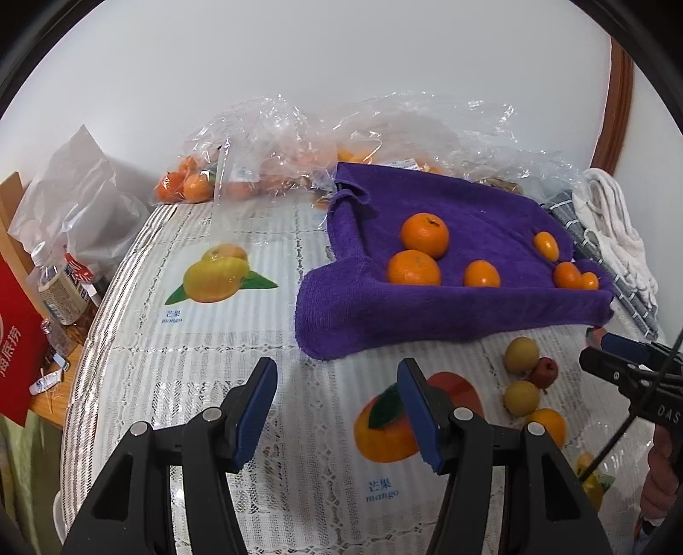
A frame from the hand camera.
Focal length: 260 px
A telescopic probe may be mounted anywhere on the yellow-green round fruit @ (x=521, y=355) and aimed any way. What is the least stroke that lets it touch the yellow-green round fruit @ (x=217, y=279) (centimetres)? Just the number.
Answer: 19.8
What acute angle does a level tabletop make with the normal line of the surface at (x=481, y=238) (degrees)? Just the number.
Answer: 90
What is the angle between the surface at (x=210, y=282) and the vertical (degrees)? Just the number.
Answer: 89
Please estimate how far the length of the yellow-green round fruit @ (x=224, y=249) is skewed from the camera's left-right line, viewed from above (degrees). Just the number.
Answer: 5
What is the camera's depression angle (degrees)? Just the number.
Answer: 44
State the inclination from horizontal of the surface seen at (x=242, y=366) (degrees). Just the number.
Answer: 0
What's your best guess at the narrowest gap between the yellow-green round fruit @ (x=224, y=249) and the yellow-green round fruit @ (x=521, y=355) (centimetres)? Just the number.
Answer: 21.1
